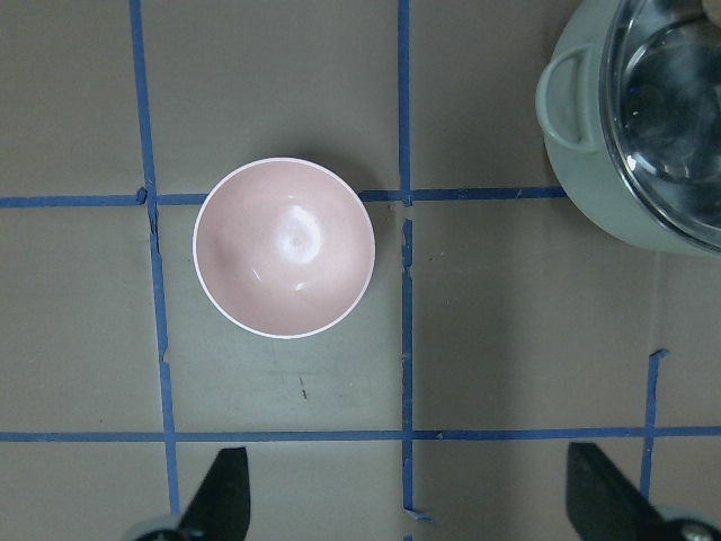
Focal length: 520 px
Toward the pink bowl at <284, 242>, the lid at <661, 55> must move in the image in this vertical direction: down.
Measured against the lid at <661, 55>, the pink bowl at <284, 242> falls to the left in the image.
